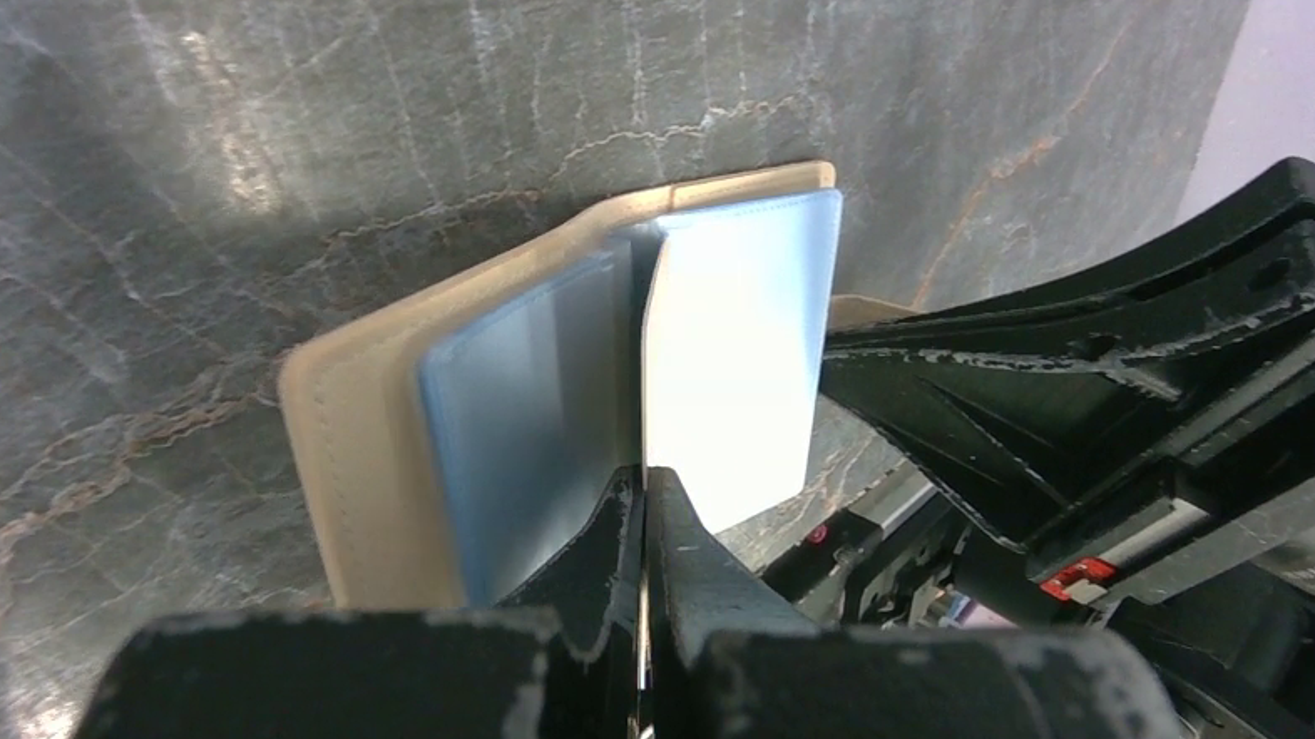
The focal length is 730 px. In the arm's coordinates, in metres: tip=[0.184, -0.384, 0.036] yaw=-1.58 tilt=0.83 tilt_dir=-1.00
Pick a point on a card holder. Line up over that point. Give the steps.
Card holder: pixel (353, 477)
Going straight down, the gripper lands at: (571, 439)
Error right in the image ≈ -0.047 m
Error up in the image ≈ 0.010 m (measured in the arm's xy plane; from this camera angle, the point appears below the landing spot)
Image right, in the arm's axes = (cos(yaw), sin(yaw)) = (cos(-1.58), sin(-1.58)) = (-0.009, -1.000)
Image up, in the arm's axes = (-sin(yaw), cos(yaw)) = (1.000, -0.009)
Move = error right × image right + error up × image up = -0.047 × (-0.009, -1.000) + 0.010 × (1.000, -0.009) = (0.010, 0.047) m
New position = tip + move = (0.184, -0.384) + (0.010, 0.047) = (0.194, -0.337) m
Distance to move = √(0.010² + 0.047²) = 0.048 m
Lined up before the move (within 0.02 m)? 0.048 ≥ 0.02, so no
